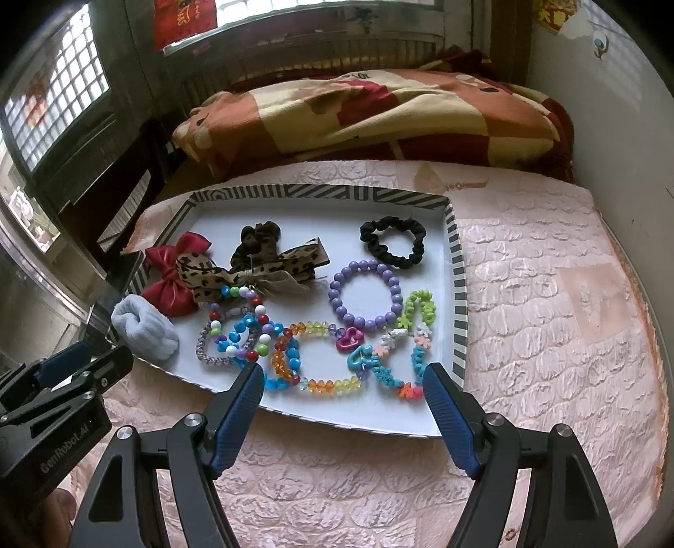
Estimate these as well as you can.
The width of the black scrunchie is 6.0 centimeters.
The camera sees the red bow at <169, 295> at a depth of 22.8 centimeters.
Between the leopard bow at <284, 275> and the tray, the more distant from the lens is the tray.
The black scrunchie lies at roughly 23.6 centimeters from the camera.
